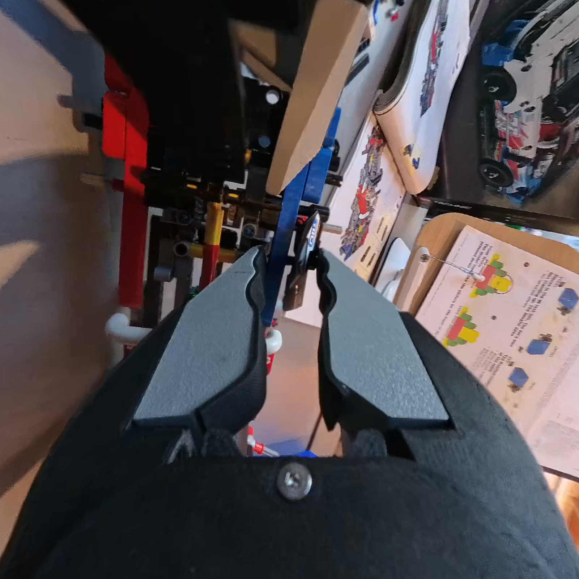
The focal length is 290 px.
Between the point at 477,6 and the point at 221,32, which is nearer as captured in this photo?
the point at 221,32

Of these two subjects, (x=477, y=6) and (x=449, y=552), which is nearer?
(x=449, y=552)

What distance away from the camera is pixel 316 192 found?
0.414 feet

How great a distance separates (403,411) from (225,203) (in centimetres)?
10.0

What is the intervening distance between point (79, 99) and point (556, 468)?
2.398 feet

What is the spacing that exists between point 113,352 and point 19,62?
15.0 cm

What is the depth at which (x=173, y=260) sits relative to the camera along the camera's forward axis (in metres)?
0.132

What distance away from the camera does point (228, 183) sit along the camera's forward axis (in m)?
0.130

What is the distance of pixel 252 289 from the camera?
4.19 inches

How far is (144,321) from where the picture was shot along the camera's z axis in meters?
0.142

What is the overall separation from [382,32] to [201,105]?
32.2 cm

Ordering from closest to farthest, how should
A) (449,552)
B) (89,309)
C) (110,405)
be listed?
(449,552) < (110,405) < (89,309)

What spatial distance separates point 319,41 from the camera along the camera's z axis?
8.7cm

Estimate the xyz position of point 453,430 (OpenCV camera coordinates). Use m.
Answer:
(0.035, 0.030, 0.062)

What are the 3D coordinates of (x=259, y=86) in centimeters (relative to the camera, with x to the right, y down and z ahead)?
(-1.2, -7.8, 10.9)

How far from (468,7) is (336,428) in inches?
30.11

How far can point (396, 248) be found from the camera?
1.742 feet

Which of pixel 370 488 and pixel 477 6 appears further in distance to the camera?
pixel 477 6

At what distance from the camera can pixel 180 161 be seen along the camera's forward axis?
110 mm

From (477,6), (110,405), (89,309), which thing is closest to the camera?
(110,405)

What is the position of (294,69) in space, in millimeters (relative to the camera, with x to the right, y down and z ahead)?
(2, -76, 97)

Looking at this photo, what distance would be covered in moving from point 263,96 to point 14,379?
182 mm

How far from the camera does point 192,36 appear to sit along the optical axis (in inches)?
1.92
